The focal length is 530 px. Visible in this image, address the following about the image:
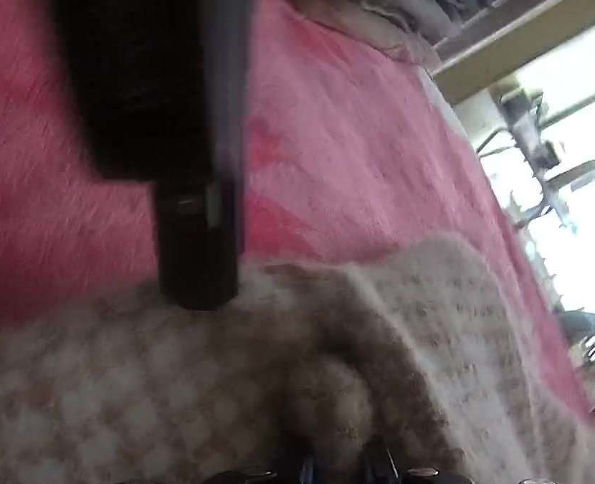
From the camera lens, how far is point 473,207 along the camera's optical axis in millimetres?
439

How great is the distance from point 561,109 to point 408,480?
2.363 m

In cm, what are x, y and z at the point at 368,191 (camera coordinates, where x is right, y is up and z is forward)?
(3.7, 2.7, 27.7)

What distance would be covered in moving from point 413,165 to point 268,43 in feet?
0.460

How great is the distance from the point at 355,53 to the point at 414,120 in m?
0.077

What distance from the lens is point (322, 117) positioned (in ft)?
0.912

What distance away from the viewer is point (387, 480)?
0.095m

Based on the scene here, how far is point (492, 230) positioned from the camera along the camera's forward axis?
46.1cm

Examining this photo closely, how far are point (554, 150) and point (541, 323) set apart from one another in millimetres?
1496

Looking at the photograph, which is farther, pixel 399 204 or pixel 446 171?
pixel 446 171

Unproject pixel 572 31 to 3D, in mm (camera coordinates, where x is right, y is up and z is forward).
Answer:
(884, 735, 1505)

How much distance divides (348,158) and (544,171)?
172.5 cm

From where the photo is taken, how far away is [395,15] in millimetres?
459

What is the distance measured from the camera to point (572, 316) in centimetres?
188.3

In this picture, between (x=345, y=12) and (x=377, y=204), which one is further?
(x=345, y=12)

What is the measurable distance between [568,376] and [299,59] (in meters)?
0.387

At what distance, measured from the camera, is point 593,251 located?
2.458m

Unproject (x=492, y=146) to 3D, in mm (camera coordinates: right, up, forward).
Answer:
(782, 405, 2044)

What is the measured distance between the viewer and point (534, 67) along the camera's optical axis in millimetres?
1636

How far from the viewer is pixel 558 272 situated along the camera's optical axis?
8.381ft
